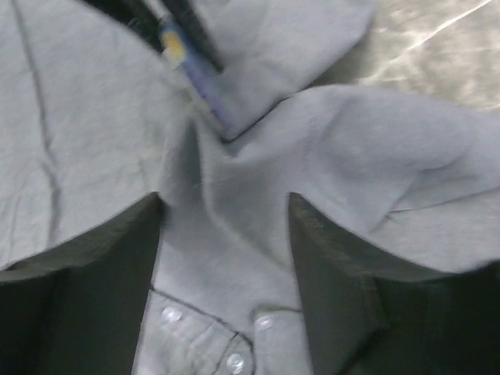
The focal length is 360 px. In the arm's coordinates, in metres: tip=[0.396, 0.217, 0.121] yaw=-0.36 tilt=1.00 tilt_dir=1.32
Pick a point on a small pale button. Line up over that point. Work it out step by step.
Small pale button: pixel (235, 361)
Spot straight below the gripper: (255, 198)
Gap right in the picture ≈ -0.012 m
Gap up in the picture ≈ -0.104 m
Picture right, in the arm's axes = (cos(yaw), sin(yaw)) = (cos(-0.36), sin(-0.36)) = (0.936, -0.352)
Picture up, in the arm's axes = (-sin(yaw), cos(yaw)) = (0.352, 0.936)
Move = gap right · picture right + gap up · picture up = -0.012 · (0.936, -0.352) + (-0.104) · (0.352, 0.936) = (-0.048, -0.093) m
New position = tip + move = (0.396, 0.217) + (-0.048, -0.093) = (0.348, 0.124) m
Distance to move = √((-0.048)² + (-0.093)²) = 0.105 m
Already lined up (within 0.02 m)? 0.105 ≥ 0.02, so no
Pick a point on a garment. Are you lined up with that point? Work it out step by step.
Garment: pixel (62, 103)
Spot straight below the gripper: (255, 198)
Gap right in the picture ≈ -0.156 m
Gap up in the picture ≈ 0.076 m
Picture right, in the arm's axes = (cos(yaw), sin(yaw)) = (cos(-0.36), sin(-0.36)) = (0.936, -0.352)
Picture up, in the arm's axes = (-sin(yaw), cos(yaw)) = (0.352, 0.936)
Move = gap right · picture right + gap up · picture up = -0.156 · (0.936, -0.352) + 0.076 · (0.352, 0.936) = (-0.119, 0.126) m
New position = tip + move = (0.396, 0.217) + (-0.119, 0.126) = (0.277, 0.343) m
Distance to move = √((-0.119)² + 0.126²) = 0.173 m
Lined up (within 0.02 m)? 0.173 ≥ 0.02, so no
